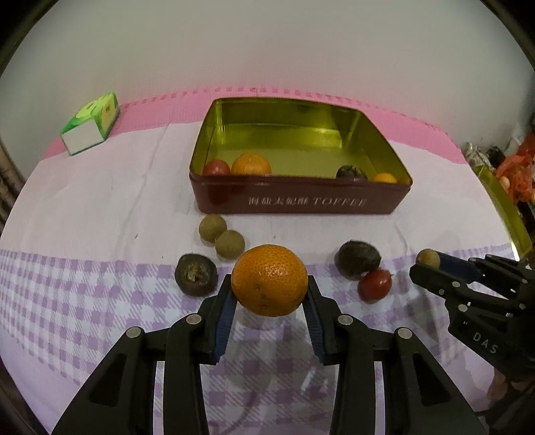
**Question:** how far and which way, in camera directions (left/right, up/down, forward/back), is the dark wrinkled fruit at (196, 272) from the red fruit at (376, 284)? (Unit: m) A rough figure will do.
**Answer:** left 0.14, up 0.01, back 0.01

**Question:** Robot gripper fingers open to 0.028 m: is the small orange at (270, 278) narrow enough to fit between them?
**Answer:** No

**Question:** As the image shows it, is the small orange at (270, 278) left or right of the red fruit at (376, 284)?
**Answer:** left

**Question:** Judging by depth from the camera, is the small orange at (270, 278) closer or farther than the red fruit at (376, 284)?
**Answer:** closer

